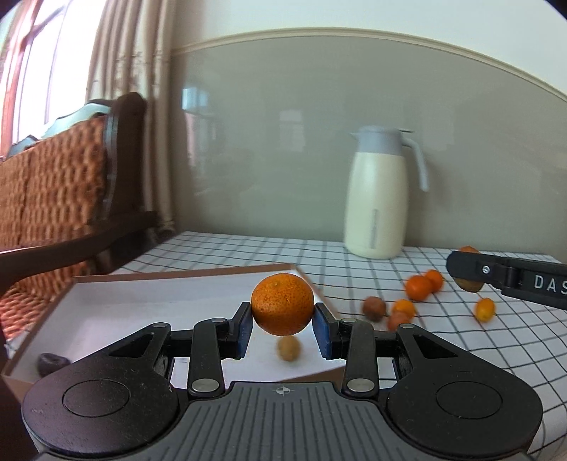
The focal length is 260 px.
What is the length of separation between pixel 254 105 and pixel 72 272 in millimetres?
640

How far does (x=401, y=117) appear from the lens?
1.806ft

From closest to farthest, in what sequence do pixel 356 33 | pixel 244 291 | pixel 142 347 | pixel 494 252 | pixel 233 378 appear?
pixel 142 347
pixel 233 378
pixel 244 291
pixel 356 33
pixel 494 252

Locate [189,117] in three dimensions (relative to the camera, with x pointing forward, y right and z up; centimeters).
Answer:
(64.0, -26.2, 35.3)

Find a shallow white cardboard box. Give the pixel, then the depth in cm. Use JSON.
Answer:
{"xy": [177, 275], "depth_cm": 33.7}

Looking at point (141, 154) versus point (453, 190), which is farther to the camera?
point (141, 154)

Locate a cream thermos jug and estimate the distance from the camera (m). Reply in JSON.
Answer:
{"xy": [377, 199], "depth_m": 0.486}

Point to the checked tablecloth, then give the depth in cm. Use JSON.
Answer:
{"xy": [472, 339], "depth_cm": 25.5}

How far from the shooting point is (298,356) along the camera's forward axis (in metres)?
0.24

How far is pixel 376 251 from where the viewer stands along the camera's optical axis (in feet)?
1.68

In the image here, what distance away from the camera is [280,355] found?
0.833 feet

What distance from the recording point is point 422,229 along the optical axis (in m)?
0.61

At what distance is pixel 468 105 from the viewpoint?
498 millimetres

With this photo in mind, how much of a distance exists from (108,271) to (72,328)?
31.9cm

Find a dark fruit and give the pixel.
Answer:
(52, 362)

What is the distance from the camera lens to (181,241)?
614 mm

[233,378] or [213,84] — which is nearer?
[233,378]

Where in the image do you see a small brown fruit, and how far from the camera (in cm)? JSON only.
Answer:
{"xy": [289, 348], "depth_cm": 23.7}

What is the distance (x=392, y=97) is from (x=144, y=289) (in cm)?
66.1

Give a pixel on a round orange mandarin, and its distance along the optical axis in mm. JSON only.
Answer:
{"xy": [282, 301], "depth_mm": 134}

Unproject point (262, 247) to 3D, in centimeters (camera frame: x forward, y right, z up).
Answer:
(58.3, -4.6, -0.6)

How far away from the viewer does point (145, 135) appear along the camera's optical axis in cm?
61.2

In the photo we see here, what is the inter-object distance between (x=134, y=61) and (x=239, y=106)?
379mm
